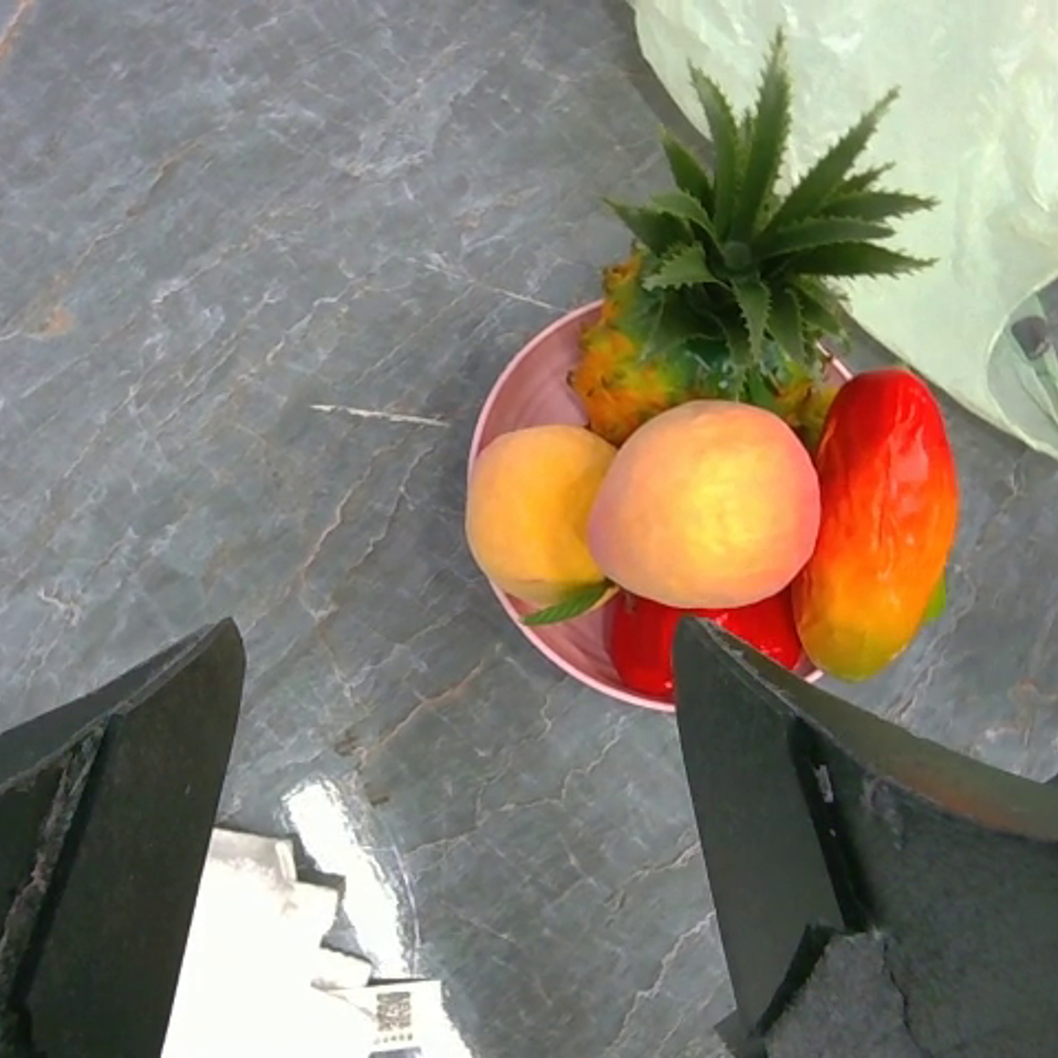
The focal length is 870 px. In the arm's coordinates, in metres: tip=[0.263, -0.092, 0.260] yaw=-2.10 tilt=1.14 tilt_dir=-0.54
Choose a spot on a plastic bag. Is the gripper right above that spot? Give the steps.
Plastic bag: pixel (1021, 115)
Where the gripper would land: (455, 715)
Error right in the image ≈ 0.273 m
Error up in the image ≈ 0.276 m
Image right, in the arm's axes = (cos(yaw), sin(yaw)) = (cos(-2.10), sin(-2.10)) = (-0.505, -0.863)
Image up, in the arm's axes = (-sin(yaw), cos(yaw)) = (0.863, -0.505)
Move = error right × image right + error up × image up = 0.273 × (-0.505, -0.863) + 0.276 × (0.863, -0.505) = (0.100, -0.375) m
New position = tip + move = (0.263, -0.092) + (0.100, -0.375) = (0.363, -0.467) m
Length of the move = √(0.100² + (-0.375)²) = 0.388 m
Lined up (within 0.02 m)? 0.388 ≥ 0.02, so no
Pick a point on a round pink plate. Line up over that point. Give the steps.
Round pink plate: pixel (532, 395)
Where the gripper would land: (455, 715)
Error right in the image ≈ 0.037 m
Error up in the image ≈ 0.146 m
Image right, in the arm's axes = (cos(yaw), sin(yaw)) = (cos(-2.10), sin(-2.10)) = (-0.505, -0.863)
Image up, in the arm's axes = (-sin(yaw), cos(yaw)) = (0.863, -0.505)
Move = error right × image right + error up × image up = 0.037 × (-0.505, -0.863) + 0.146 × (0.863, -0.505) = (0.107, -0.106) m
New position = tip + move = (0.263, -0.092) + (0.107, -0.106) = (0.370, -0.198) m
Length of the move = √(0.107² + (-0.106)²) = 0.151 m
Lined up before moving (within 0.02 m)? 0.151 ≥ 0.02, so no
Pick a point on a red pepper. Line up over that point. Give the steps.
Red pepper: pixel (640, 622)
Where the gripper would land: (455, 715)
Error right in the image ≈ 0.075 m
Error up in the image ≈ 0.034 m
Image right, in the arm's axes = (cos(yaw), sin(yaw)) = (cos(-2.10), sin(-2.10)) = (-0.505, -0.863)
Image up, in the arm's axes = (-sin(yaw), cos(yaw)) = (0.863, -0.505)
Move = error right × image right + error up × image up = 0.075 × (-0.505, -0.863) + 0.034 × (0.863, -0.505) = (-0.009, -0.082) m
New position = tip + move = (0.263, -0.092) + (-0.009, -0.082) = (0.254, -0.174) m
Length of the move = √((-0.009)² + (-0.082)²) = 0.082 m
Lined up before moving (within 0.02 m)? 0.082 ≥ 0.02, so no
